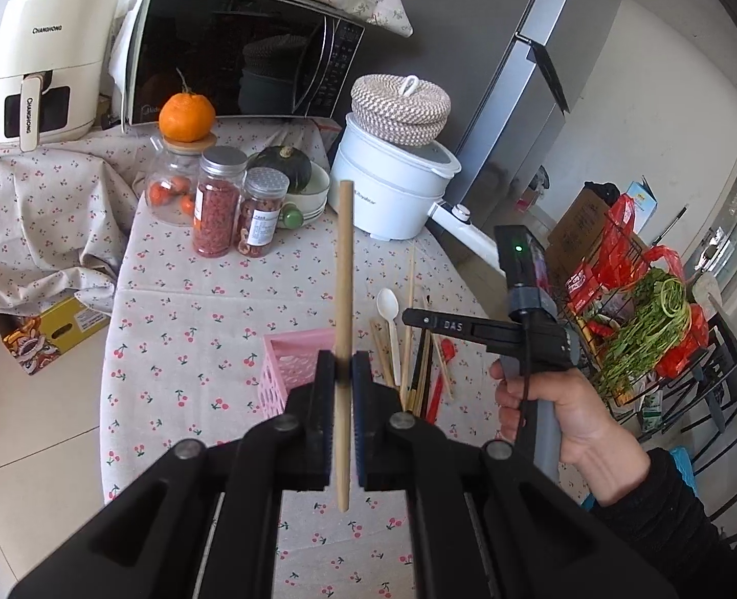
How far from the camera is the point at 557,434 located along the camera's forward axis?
202mm

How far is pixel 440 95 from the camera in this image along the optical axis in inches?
17.36

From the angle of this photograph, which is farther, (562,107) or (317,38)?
(562,107)

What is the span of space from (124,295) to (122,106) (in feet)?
1.018

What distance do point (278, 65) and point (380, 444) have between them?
62.4 cm

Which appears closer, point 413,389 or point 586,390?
point 586,390

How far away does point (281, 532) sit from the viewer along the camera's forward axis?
8.61 inches

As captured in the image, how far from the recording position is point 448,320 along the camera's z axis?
0.798ft

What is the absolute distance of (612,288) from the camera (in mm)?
428

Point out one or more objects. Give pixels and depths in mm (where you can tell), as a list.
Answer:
- wooden chopstick (344, 266): 145 mm
- microwave (243, 57): 388 mm
- white electric pot (392, 190): 504 mm
- green squash (286, 167)
- pink basket (289, 363): 286 mm

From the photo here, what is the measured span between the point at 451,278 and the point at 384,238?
0.501 ft

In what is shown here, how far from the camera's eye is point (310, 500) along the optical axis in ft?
0.830

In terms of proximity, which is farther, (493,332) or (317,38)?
(317,38)

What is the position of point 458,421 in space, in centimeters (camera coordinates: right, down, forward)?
(12.0, 16.0, 38.2)

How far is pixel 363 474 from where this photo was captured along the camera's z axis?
70 millimetres

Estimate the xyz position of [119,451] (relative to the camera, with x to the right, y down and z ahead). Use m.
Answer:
(-0.224, 0.146, 0.196)

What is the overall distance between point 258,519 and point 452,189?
75.8 cm

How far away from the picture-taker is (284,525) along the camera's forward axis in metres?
0.225
